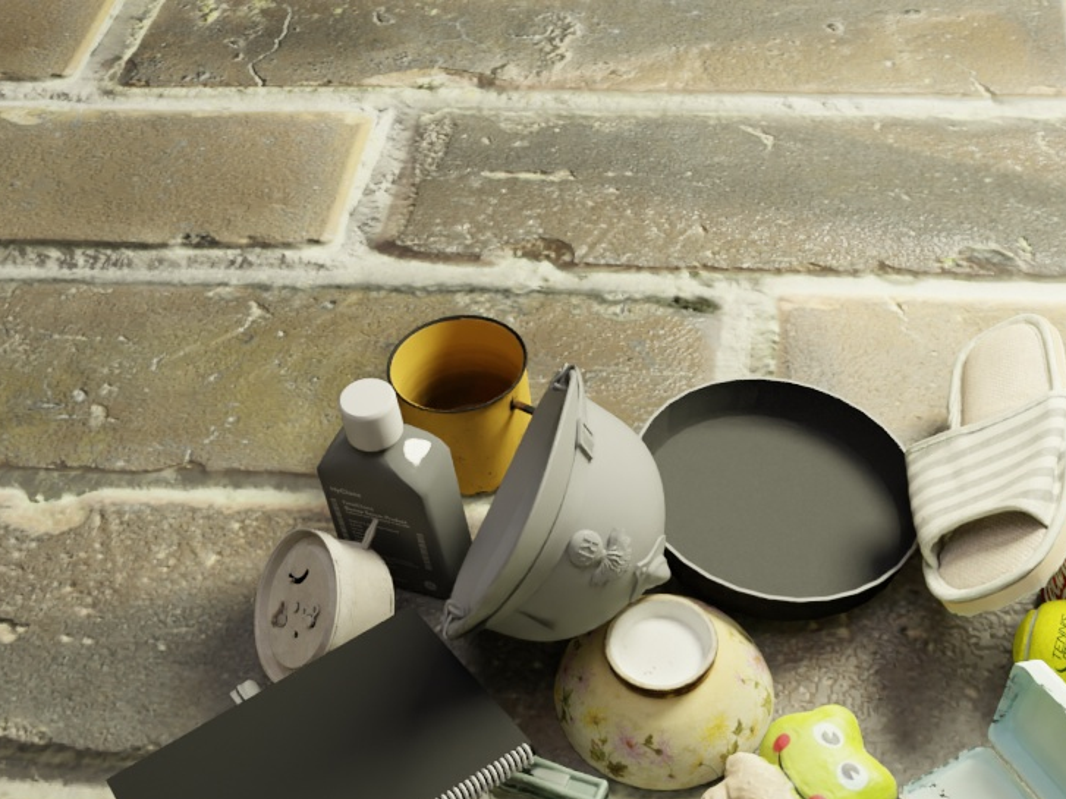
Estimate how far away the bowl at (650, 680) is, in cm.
86.3
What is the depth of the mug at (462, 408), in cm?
98.8
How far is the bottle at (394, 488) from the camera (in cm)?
89.7
